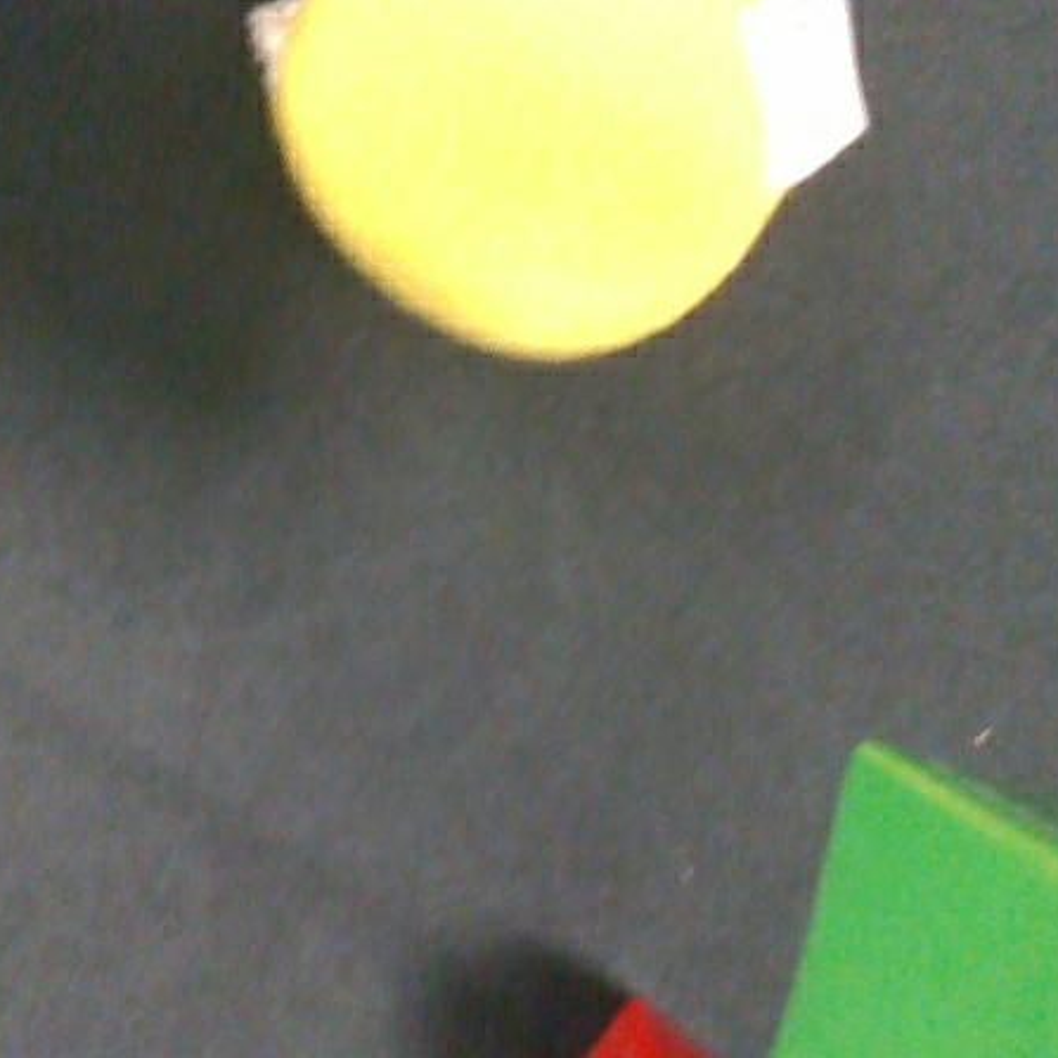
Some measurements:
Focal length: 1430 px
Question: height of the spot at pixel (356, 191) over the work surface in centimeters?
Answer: 4.6

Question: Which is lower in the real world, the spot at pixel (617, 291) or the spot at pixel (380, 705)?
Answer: spot at pixel (380, 705)

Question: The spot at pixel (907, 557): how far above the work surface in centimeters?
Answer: 0.0

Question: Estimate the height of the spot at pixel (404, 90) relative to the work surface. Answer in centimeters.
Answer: 5.3

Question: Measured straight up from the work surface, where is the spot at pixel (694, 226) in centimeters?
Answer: 4.8

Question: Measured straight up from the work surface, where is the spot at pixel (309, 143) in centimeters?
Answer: 4.4

